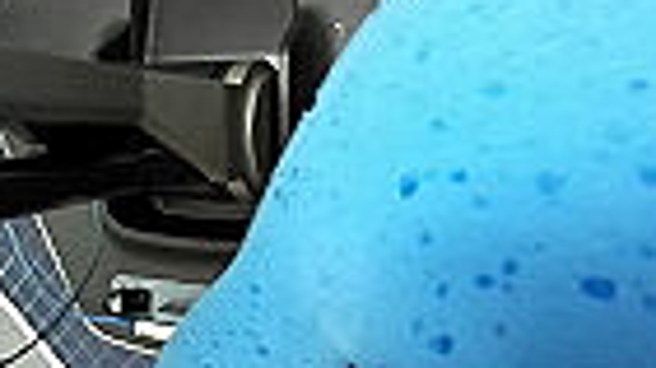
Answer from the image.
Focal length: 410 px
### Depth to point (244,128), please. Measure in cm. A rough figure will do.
approx. 32 centimetres

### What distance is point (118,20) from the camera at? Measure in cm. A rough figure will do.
approx. 44 centimetres

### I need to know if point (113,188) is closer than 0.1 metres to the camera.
no

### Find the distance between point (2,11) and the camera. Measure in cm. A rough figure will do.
approx. 48 centimetres

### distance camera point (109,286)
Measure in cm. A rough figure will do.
approx. 45 centimetres

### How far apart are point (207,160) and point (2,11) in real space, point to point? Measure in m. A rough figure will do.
approx. 0.40 metres

